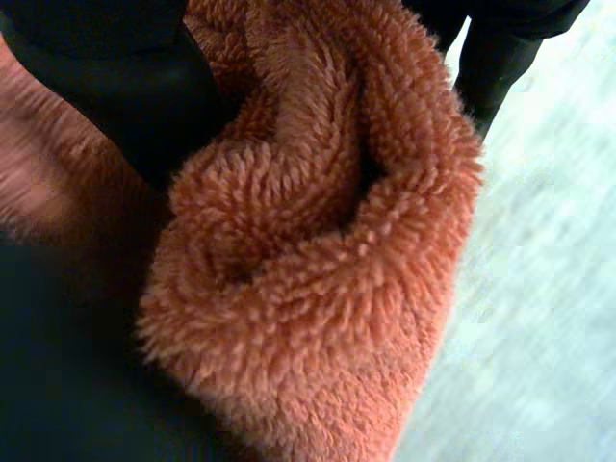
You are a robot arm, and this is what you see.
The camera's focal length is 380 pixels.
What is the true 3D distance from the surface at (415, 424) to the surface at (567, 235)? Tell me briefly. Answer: That's roughly 32.1 cm.
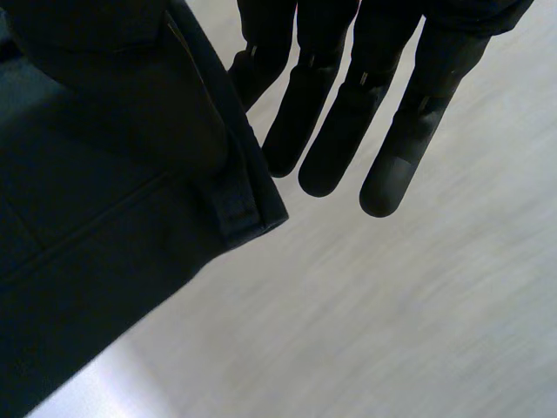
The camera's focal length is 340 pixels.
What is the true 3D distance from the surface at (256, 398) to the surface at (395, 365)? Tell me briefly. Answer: That's roughly 22.1 cm.
